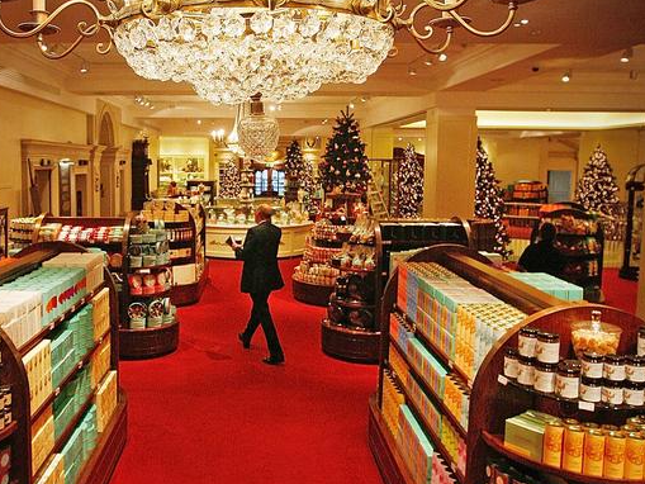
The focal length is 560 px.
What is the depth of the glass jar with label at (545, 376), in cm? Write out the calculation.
Edge pixels: (545, 363), (545, 394)
True size ≈ 12.6 cm
Size in the image = 394 − 363 = 31 px
Distance = focal length × true size ÷ size in the image = 560 × 12.6 ÷ 31 = 227.6 cm
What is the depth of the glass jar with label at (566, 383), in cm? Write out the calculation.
Edge pixels: (570, 359), (567, 401)
True size ≈ 16.9 cm
Size in the image = √((570 − 567)² + (401 − 359)²) = 42 px
Distance = focal length × true size ÷ size in the image = 560 × 16.9 ÷ 42 = 225.3 cm
